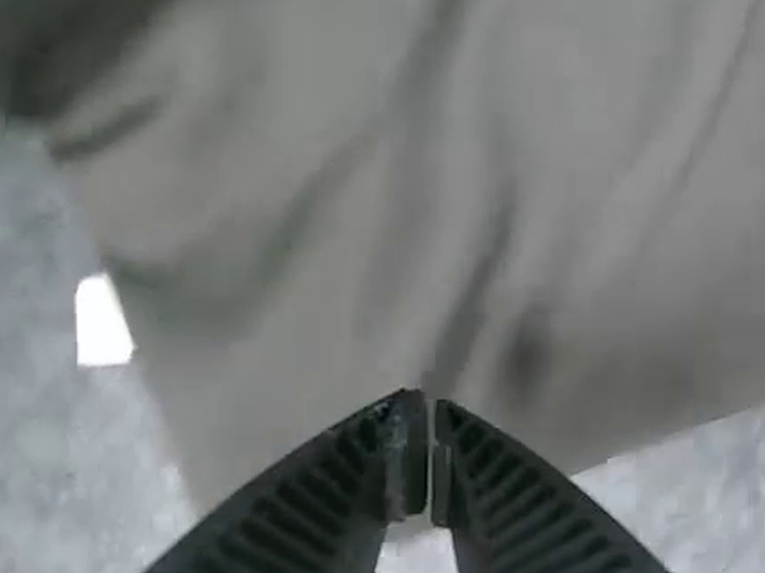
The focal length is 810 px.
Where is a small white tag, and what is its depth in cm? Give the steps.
Pixel: (103, 333)
Edge pixels: (100, 274), (106, 366)
Span in pixels = sqrt((106 - 100)^2 + (366 - 274)^2) = 92 px
Physical span: about 2.1 cm
Depth = focal length * physical span / span in pixels = 810 * 2.1 / 92 = 18.5 cm
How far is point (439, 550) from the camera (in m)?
0.207
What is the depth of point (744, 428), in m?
0.203
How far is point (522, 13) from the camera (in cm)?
18.0
